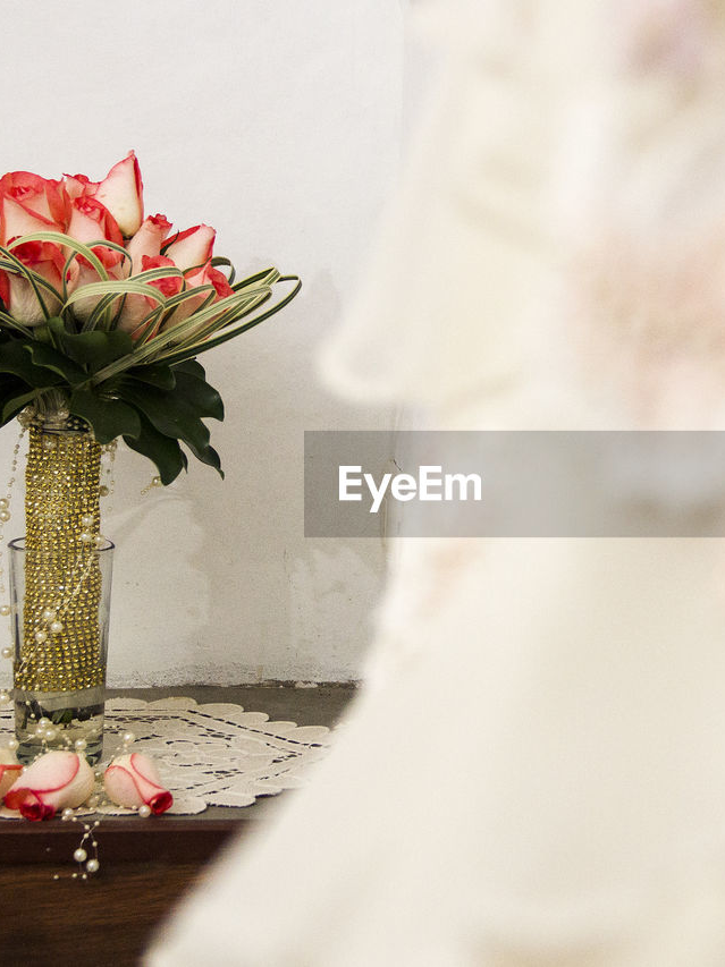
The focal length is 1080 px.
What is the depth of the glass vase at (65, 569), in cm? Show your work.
Endpoints: (63, 416), (54, 750)
Real size ≈ 28.9 cm
Size in the image = √((63 − 54)² + (750 − 416)²) = 334 px
Depth = focal length × real size ÷ size in the image = 1080 × 28.9 ÷ 334 = 93.4 cm
